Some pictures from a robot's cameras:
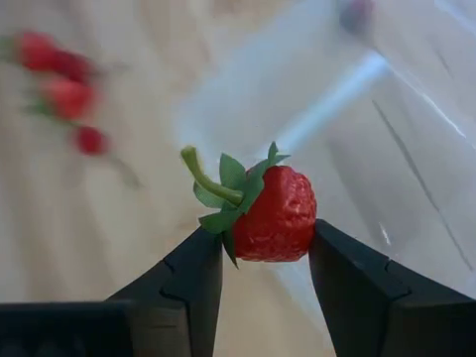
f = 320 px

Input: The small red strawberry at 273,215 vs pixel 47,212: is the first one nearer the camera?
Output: yes
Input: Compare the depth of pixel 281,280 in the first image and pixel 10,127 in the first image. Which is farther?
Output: pixel 10,127 in the first image
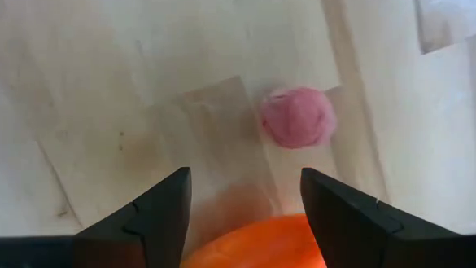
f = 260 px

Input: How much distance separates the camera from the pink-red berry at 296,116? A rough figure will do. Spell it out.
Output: ten centimetres
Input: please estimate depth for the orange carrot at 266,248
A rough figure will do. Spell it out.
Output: twelve centimetres
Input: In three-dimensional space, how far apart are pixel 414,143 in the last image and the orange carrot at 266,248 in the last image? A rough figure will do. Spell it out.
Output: nine centimetres
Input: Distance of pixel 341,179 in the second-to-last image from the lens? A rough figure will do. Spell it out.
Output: twenty-two centimetres
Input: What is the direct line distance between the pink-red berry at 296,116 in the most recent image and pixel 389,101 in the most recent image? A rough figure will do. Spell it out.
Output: six centimetres
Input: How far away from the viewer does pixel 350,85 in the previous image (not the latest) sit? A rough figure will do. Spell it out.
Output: twenty-three centimetres
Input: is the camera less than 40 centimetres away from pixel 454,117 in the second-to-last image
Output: yes
